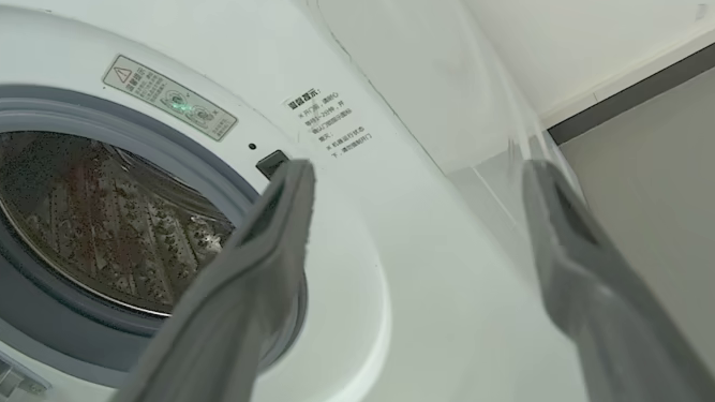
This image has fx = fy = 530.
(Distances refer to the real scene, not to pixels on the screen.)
d(the spot at pixel (413, 67), the spot at pixel (426, 101)): 3.1 cm
camera-nearest of the spot at pixel (413, 67) and the spot at pixel (13, 315): the spot at pixel (413, 67)
the spot at pixel (589, 304)-to-spot at pixel (426, 101) depth gap: 29.7 cm
the spot at pixel (334, 287) depth: 44.5 cm
distance from camera to the spot at pixel (169, 387): 7.0 cm
estimated 3D distance, the spot at pixel (13, 315) to the spot at pixel (169, 387): 57.7 cm
line length the spot at pixel (589, 304) to the spot at pixel (334, 287): 37.4 cm
